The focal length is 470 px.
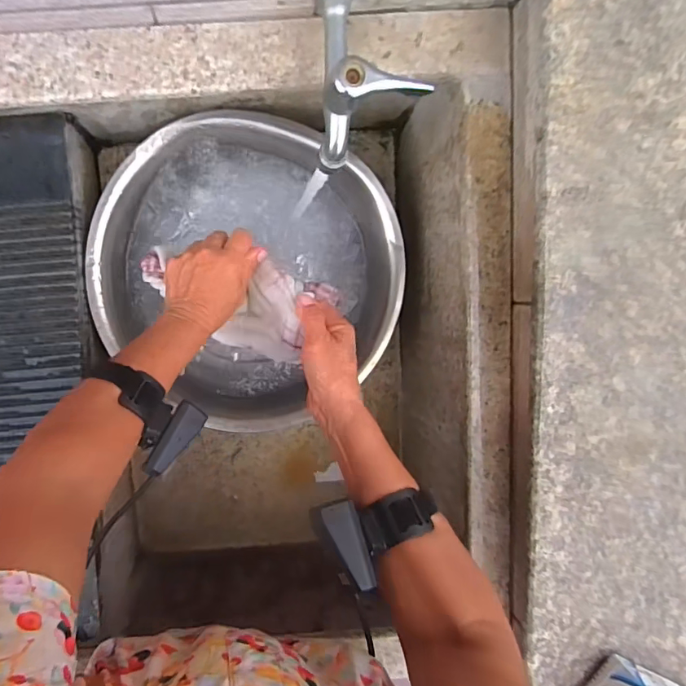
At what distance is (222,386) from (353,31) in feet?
1.26

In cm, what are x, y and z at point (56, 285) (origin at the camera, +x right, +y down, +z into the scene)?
(-29.9, -6.0, 45.2)

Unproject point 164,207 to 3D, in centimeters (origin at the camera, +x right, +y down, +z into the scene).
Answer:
(-20.7, -15.3, 52.1)

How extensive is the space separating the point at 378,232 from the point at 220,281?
0.20m

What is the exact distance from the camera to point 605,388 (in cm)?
42.0

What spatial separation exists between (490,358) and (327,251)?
23.4cm

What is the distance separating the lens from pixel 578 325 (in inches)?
16.11

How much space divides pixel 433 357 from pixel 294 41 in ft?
1.07

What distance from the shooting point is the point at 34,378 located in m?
0.44

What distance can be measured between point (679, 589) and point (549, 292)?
287 millimetres

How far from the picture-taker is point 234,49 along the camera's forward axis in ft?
1.29

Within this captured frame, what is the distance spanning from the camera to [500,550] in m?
0.47

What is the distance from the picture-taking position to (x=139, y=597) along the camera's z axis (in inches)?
19.83

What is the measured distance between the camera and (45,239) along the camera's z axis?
45.2 centimetres

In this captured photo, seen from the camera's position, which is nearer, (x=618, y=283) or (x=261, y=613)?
(x=618, y=283)

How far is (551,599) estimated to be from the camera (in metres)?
0.43

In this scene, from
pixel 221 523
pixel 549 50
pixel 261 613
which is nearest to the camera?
pixel 549 50

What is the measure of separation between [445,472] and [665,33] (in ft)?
1.33

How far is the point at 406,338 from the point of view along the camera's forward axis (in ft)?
2.14

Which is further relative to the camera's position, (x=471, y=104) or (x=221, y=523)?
(x=221, y=523)

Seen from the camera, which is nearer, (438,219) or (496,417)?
(496,417)

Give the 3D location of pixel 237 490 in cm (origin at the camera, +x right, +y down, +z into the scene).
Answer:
(-15.0, 20.6, 62.2)

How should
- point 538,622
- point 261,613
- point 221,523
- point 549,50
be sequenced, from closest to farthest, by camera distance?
point 549,50
point 538,622
point 261,613
point 221,523
